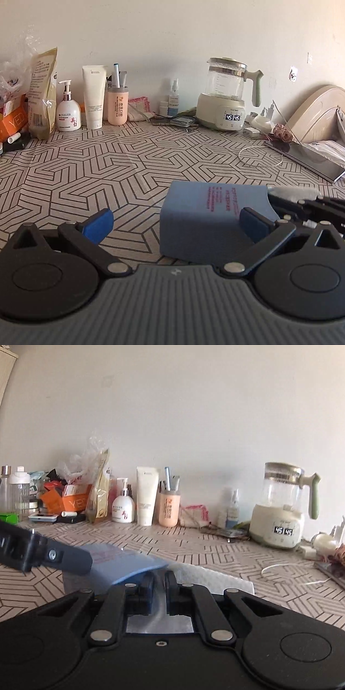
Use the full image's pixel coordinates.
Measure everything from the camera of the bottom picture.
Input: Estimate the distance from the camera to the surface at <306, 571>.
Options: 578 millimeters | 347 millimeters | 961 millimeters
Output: 347 millimeters
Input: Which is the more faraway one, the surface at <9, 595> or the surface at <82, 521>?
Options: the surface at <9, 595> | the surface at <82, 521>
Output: the surface at <82, 521>
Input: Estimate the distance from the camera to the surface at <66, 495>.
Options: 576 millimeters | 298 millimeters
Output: 576 millimeters
